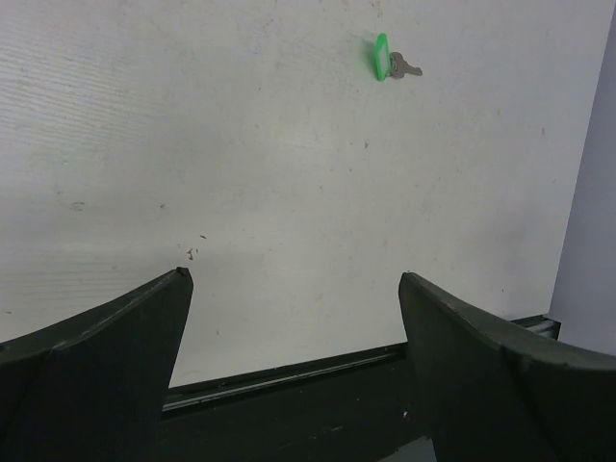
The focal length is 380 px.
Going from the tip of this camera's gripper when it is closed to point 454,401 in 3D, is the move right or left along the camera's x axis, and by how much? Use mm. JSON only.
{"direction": "right", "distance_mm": 42}

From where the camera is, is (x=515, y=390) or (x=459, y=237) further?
(x=459, y=237)

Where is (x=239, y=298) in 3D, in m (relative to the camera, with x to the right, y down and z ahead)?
(-0.056, 0.054, 0.320)

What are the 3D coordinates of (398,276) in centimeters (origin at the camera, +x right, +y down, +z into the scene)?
(10.9, 4.8, 44.3)

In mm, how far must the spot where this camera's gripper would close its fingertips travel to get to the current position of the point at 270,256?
183

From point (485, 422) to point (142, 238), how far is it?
0.24 m

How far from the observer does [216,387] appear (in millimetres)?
325

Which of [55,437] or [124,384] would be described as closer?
[55,437]

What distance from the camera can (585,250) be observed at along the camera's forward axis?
2.420ft

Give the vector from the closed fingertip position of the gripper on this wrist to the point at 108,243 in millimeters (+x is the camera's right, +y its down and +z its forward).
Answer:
(-128, -11, 103)

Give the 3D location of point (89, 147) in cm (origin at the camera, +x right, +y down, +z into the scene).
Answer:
(-13.6, -5.5, 23.6)

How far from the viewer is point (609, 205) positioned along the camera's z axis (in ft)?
2.33

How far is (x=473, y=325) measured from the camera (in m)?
0.09

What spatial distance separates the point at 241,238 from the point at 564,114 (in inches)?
24.42

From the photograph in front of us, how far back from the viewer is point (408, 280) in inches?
5.44

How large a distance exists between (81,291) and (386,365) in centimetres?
34.8

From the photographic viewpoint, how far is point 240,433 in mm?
344

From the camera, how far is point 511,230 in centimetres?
58.9

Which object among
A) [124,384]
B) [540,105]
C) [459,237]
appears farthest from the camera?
[540,105]

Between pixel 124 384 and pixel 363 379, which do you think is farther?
pixel 363 379

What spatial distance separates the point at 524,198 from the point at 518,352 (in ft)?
2.01

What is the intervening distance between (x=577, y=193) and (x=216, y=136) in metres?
0.76

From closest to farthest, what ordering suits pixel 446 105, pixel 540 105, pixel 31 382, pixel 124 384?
pixel 31 382 < pixel 124 384 < pixel 446 105 < pixel 540 105

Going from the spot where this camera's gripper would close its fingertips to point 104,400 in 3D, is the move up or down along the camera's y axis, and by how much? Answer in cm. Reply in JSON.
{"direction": "down", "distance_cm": 2.2}

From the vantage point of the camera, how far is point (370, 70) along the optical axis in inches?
14.20

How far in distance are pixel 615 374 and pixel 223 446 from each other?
35.3 centimetres

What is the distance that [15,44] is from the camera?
8.13 inches
